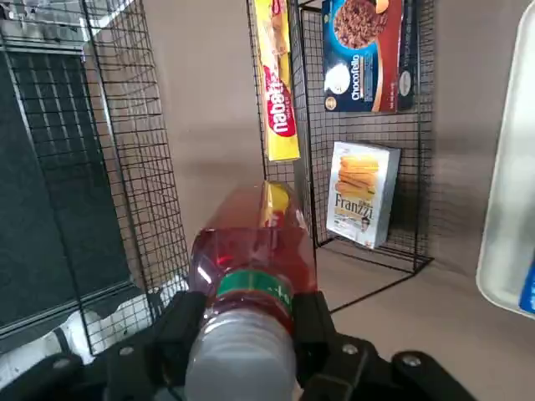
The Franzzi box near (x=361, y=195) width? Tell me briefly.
It's about 10.2 cm across.
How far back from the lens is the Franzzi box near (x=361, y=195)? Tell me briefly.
About 50.0 cm.
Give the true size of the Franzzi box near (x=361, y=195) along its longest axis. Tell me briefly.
close to 15.9 cm
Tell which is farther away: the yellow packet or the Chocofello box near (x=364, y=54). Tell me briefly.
The more distant is the Chocofello box.
